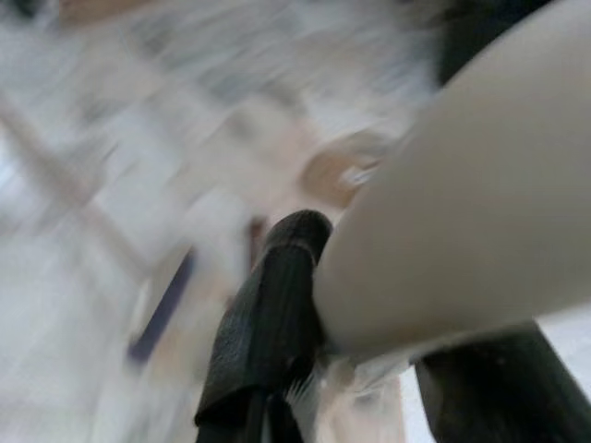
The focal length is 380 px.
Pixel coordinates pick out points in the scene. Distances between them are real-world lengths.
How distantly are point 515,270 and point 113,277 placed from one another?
960 millimetres

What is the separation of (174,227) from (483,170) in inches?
37.25

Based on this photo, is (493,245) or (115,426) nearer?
(493,245)

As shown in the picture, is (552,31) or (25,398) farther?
(25,398)

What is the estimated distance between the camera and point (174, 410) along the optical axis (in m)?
0.766

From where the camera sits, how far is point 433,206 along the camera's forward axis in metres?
0.067

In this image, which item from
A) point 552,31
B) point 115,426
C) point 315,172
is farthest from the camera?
point 315,172

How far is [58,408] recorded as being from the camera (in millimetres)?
786

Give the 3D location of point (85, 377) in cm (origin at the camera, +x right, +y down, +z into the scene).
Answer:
(-45.7, 35.4, 80.4)

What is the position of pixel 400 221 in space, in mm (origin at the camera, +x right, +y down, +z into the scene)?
(20, 1, 72)

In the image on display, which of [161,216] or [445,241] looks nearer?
[445,241]

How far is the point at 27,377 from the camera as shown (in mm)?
813

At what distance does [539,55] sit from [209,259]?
0.883 metres

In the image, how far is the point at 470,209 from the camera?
6.4 cm

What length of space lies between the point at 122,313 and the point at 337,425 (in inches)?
20.74

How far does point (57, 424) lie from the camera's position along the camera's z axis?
2.541 feet

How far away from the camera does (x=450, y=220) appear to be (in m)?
0.066

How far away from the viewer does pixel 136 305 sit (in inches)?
33.74

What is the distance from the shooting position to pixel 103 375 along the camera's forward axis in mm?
803

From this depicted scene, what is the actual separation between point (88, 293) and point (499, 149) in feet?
3.235

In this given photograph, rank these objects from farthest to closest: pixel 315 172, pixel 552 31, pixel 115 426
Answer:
pixel 315 172 > pixel 115 426 > pixel 552 31

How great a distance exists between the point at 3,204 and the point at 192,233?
55.4 cm

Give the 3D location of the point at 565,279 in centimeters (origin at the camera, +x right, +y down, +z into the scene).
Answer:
(4.4, 1.1, 6.0)
